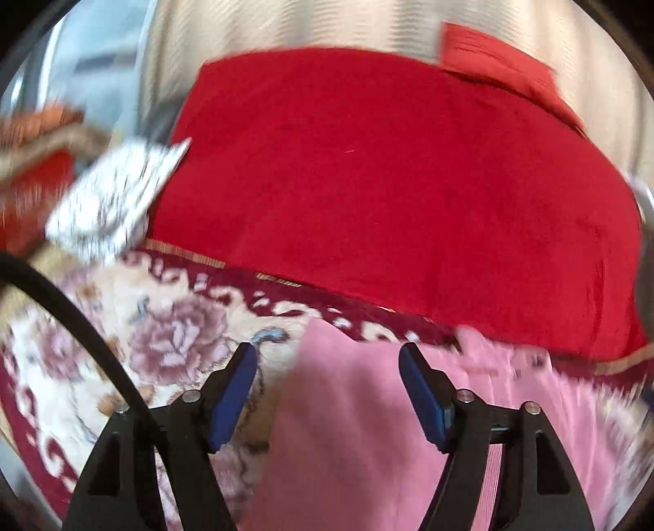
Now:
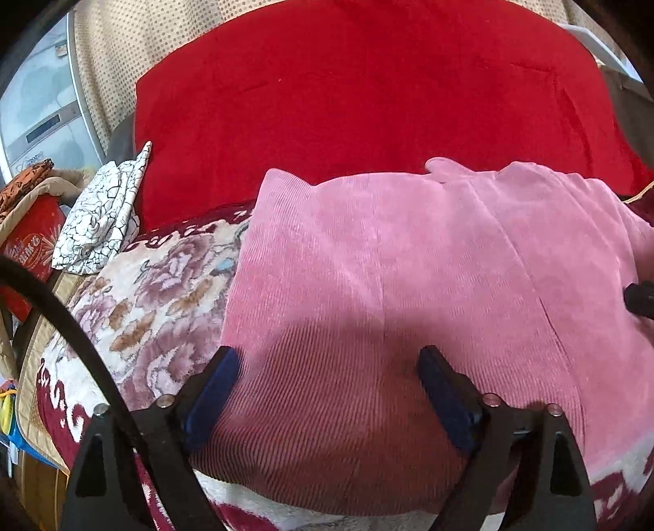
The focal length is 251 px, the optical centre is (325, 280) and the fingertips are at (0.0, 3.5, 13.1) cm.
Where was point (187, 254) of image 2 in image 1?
[195, 325]
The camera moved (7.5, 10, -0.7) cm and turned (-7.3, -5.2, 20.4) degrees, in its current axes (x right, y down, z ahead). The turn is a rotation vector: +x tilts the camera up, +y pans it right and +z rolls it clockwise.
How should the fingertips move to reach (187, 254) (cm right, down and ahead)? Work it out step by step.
Match in image 1: (195, 325)
Lens distortion: too large to triangulate
Depth: about 29.6 cm
Right of the camera: about -18.4 cm
Down from the camera: about -3.5 cm
From the fingertips = (right, down, depth) - fingertips = (-18.4, -3.5, 29.6) - (0.0, 3.5, 13.1) = (-18.4, -7.0, 16.5) cm
Is that point where the fingertips would close? no
